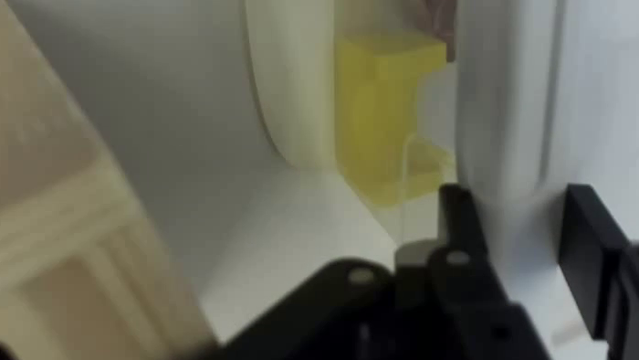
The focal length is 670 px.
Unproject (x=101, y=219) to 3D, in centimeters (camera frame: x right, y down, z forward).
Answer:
(-2.8, 0.5, 9.1)

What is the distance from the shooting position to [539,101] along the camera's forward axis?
0.478 ft

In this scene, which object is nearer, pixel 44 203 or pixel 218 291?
pixel 44 203

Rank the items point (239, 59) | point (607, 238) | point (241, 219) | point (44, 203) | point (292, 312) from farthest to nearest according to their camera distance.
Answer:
point (241, 219)
point (239, 59)
point (607, 238)
point (292, 312)
point (44, 203)

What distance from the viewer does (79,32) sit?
219mm

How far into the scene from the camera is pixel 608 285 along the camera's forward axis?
0.445 feet

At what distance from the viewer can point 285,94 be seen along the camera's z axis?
26.1 centimetres

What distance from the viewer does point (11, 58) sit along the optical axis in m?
0.136

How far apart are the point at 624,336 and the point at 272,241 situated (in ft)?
0.584

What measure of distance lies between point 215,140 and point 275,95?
2.8cm

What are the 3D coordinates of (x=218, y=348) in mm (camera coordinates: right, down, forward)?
(-16, 27, 112)

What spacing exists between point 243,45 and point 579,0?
0.443 ft

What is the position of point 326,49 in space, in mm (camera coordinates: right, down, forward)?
(3, -51, 262)

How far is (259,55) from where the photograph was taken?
25.0 cm

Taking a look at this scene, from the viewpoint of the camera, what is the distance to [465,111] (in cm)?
15.4

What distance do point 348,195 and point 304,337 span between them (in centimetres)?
19.3

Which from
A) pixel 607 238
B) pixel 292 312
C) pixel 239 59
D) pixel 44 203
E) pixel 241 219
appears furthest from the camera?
pixel 241 219

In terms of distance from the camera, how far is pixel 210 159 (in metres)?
0.257

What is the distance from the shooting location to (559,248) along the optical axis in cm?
17.0

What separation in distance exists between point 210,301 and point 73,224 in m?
0.198

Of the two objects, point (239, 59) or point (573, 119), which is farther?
point (239, 59)
